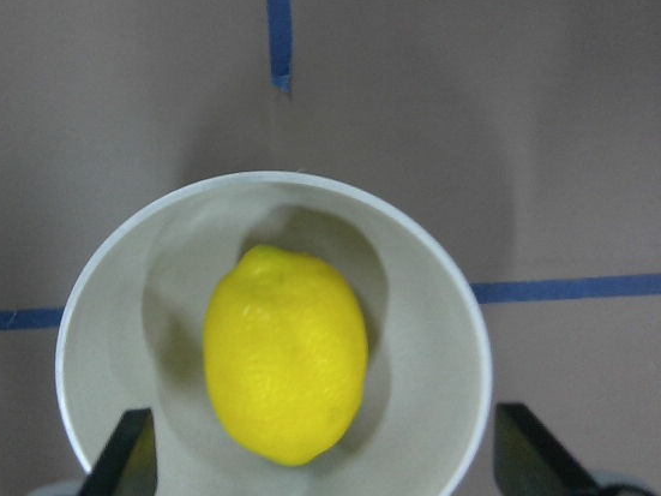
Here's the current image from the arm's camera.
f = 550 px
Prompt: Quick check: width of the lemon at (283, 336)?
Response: Side to side, the width of the lemon at (283, 336) is about 6.4 cm.

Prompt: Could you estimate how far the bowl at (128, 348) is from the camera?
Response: From where the picture was taken, the bowl at (128, 348) is about 23.0 cm away.

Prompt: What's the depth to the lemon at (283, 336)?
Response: From the viewpoint of this photo, the lemon at (283, 336) is 20.7 cm away.

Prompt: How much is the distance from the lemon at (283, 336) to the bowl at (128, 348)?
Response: The distance separating the lemon at (283, 336) and the bowl at (128, 348) is roughly 6.9 cm.

